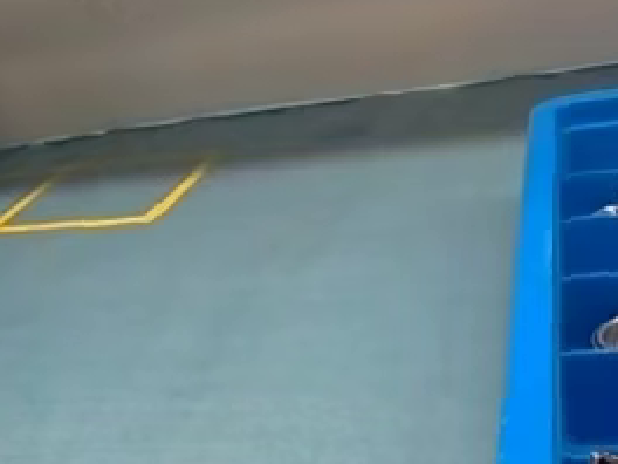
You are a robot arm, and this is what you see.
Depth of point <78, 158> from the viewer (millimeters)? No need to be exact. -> The camera is separated from point <78, 158> by 792 millimetres.
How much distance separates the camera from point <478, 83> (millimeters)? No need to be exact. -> Relative to the camera, point <478, 83> sits at a depth of 770 millimetres.
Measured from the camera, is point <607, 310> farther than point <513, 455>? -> yes
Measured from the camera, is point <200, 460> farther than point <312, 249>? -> no
